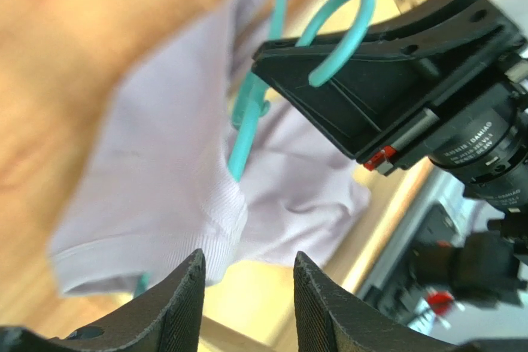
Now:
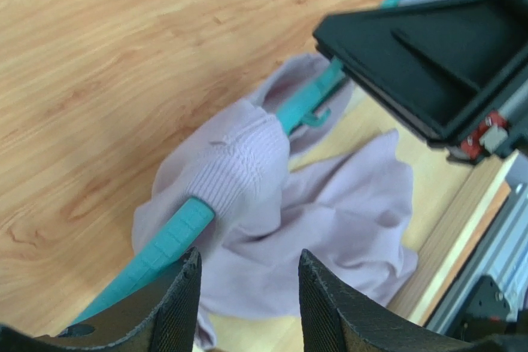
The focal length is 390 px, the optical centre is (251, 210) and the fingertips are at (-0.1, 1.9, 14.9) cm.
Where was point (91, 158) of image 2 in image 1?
[15, 120]
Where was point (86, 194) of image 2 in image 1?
[15, 160]
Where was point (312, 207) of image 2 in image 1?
[261, 153]
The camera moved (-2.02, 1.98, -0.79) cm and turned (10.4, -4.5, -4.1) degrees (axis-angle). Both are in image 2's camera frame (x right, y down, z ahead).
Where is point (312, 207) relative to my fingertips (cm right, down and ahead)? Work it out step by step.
Match in image 1: (261, 153)
Lens distortion: small
With the camera's turn undone = (261, 153) rotated by (-10.4, 4.5, 4.1) degrees = (293, 226)
Parallax in x = 293 - 312 = -19 px
Pixels from centre = 293 - 251 = 42 px
Depth = (focal length * move right - pixels from centre * move ahead) / parallax = (390 * (-2.02) - 42 * (-0.79)) / (-19) = (-787.8 - (-33.18)) / (-19) = -754.62 / (-19) = 39.7 cm
Right of the camera = (x - centre x) * depth / focal length = (312 - 251) * 39.7 / 390 = 6.2 cm
Down from the camera = (y - centre y) * depth / focal length = (207 - 210) * 39.7 / 390 = -0.3 cm
From the fingertips = (right, down, depth) - fingertips = (6.2, -0.3, 39.7) - (-0.1, 1.9, 14.9) = (6.3, -2.2, 24.8) cm
If I closed now, would that point be between the fingertips? no
